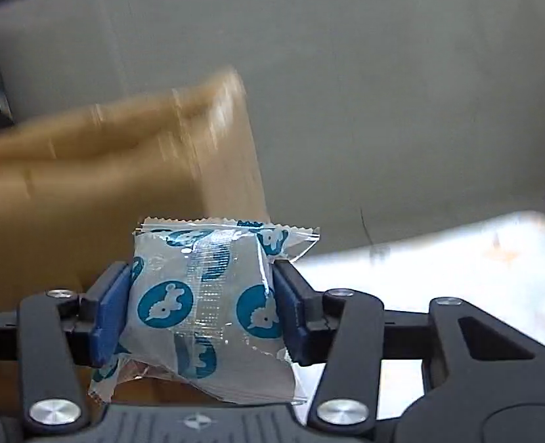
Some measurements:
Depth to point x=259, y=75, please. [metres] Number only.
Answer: 1.469
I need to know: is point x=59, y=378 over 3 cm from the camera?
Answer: Yep.
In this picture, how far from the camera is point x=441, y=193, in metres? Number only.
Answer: 1.660
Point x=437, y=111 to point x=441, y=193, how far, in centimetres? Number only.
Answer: 29.0
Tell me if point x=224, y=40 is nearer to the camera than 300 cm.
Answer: Yep.
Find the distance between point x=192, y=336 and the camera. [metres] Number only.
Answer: 0.118
